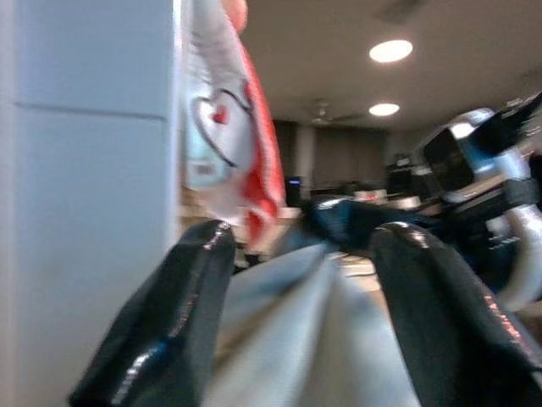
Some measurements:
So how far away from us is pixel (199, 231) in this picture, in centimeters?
approximately 9 centimeters
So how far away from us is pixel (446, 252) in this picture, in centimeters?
approximately 7 centimeters
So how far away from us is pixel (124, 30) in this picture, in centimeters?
approximately 32 centimeters
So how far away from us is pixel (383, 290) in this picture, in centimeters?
approximately 10 centimeters
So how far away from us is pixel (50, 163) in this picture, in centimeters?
approximately 31 centimeters
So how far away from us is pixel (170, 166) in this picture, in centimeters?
approximately 34 centimeters
